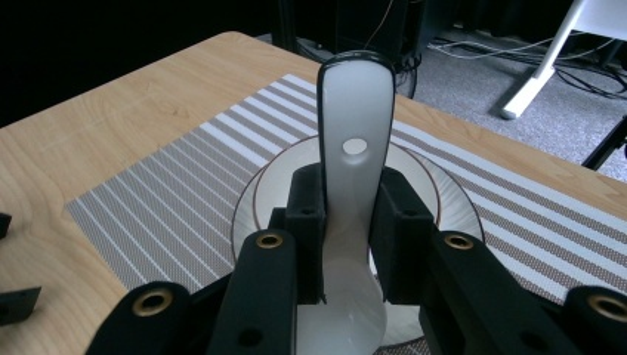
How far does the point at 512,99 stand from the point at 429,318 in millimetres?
1600

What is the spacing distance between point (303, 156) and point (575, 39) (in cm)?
201.1

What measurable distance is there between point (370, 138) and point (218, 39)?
532 millimetres

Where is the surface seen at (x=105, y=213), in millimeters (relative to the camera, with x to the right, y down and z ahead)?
(-188, 33, 289)

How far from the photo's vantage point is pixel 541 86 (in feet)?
4.80

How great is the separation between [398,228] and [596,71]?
6.876 feet

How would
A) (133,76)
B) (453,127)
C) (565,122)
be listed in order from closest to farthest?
(453,127) → (133,76) → (565,122)

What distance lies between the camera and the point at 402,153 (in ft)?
0.73

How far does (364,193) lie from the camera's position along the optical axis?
9.1 centimetres

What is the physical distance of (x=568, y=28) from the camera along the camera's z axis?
1.36 m

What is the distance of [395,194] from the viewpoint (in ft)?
0.28

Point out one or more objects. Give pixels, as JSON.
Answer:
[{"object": "white bowl", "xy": [286, 188]}]

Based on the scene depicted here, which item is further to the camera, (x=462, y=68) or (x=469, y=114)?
(x=462, y=68)

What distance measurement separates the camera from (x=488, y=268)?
0.06 metres

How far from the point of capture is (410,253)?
0.08 metres

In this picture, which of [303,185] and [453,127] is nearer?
[303,185]

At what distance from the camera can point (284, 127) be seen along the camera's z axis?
1.196 feet

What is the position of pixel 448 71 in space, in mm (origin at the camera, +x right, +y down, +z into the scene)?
(693, -538, 1633)
